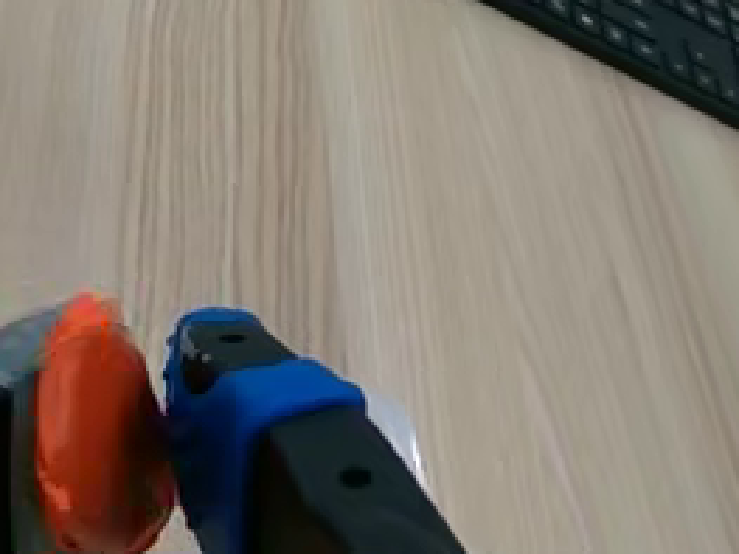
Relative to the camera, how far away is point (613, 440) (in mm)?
406

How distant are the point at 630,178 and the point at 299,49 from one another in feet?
0.58

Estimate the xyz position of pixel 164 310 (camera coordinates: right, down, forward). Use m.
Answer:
(-0.062, 0.010, 0.325)

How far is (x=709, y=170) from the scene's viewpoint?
575 mm

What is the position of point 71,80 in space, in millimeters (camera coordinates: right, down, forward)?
(-99, -66, 361)

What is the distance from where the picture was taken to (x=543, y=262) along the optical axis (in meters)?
0.45

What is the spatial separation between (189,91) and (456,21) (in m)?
0.18

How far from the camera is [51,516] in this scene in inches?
4.23

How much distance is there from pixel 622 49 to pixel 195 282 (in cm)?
32.3

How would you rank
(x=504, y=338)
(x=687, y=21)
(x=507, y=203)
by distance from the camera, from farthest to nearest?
(x=687, y=21)
(x=507, y=203)
(x=504, y=338)

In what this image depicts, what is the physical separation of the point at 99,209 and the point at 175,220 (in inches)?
1.01

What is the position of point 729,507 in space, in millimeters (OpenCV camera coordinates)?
(133, 86, 421)

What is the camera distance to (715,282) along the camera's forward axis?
1.679 feet

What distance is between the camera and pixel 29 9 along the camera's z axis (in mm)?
370

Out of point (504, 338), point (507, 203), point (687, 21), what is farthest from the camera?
point (687, 21)

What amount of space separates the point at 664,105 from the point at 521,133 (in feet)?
0.42

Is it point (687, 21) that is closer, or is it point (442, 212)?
point (442, 212)

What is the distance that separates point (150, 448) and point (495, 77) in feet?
1.37

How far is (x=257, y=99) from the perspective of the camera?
0.41 meters

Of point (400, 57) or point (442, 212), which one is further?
point (400, 57)

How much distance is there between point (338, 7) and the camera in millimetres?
478

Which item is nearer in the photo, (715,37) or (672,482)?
(672,482)

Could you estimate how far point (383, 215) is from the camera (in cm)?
41.1
